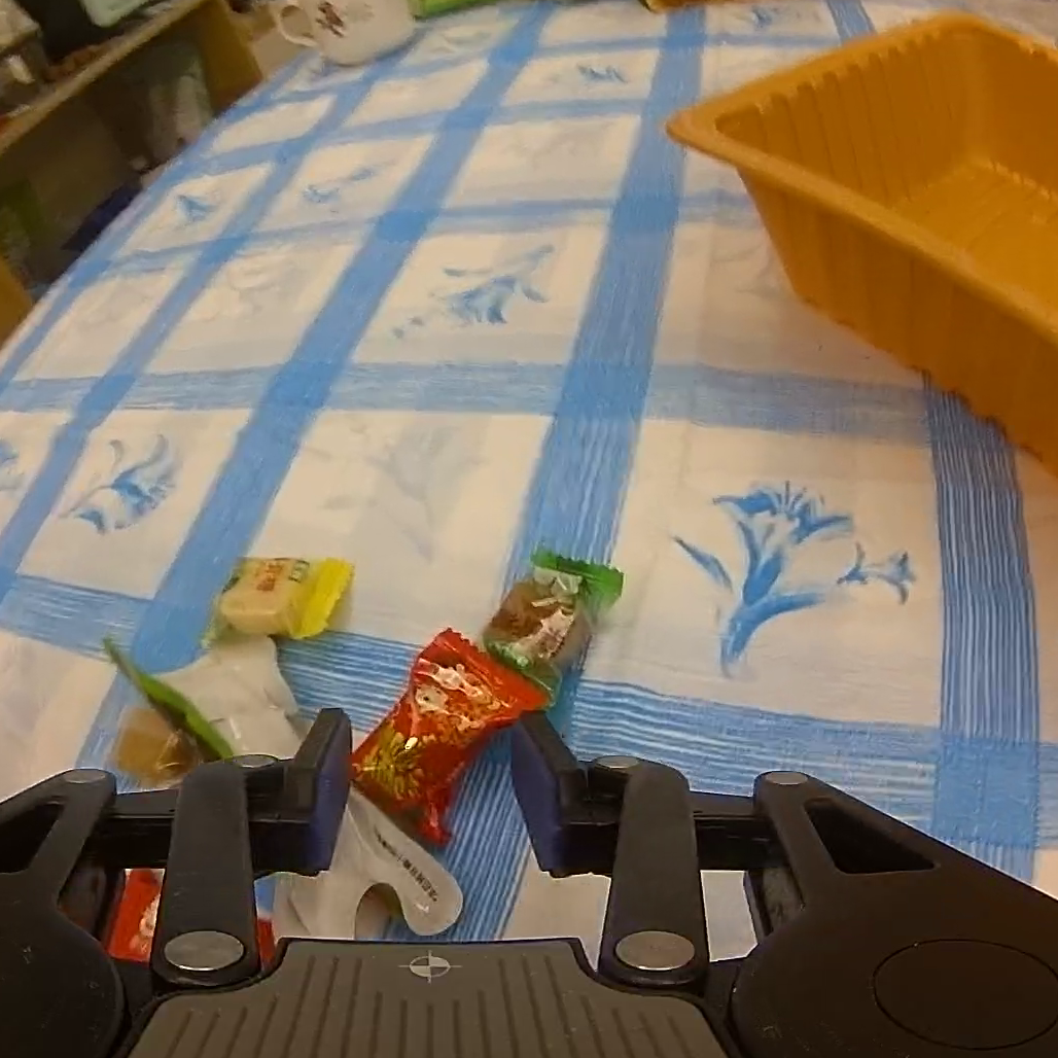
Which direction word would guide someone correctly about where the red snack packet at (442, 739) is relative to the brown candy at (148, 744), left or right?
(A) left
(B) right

(B)

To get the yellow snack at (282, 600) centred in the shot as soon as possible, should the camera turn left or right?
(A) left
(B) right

(A)

